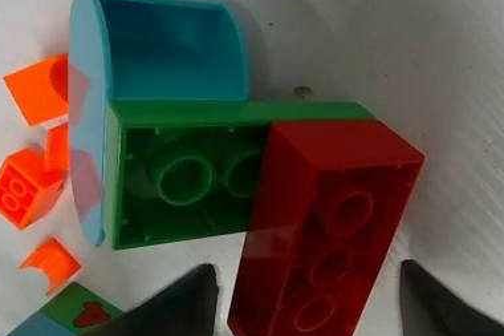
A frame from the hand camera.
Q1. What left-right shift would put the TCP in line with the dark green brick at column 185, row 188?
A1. left 0.026 metres

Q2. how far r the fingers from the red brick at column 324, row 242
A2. 0.032 metres

